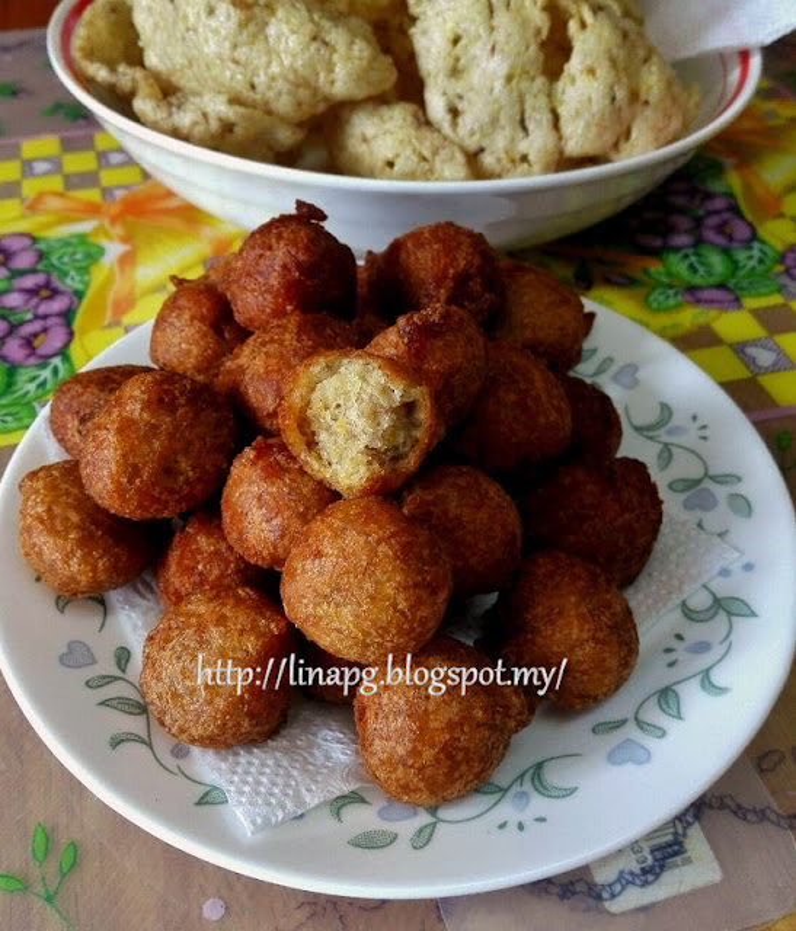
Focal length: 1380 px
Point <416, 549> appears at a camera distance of 327 millimeters.
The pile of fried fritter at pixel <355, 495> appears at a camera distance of 346 millimeters.
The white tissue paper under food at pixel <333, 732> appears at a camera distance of 355 millimeters.
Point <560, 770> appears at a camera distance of 340 millimeters.
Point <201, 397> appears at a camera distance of 367 millimeters.
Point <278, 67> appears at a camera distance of 474 millimeters.
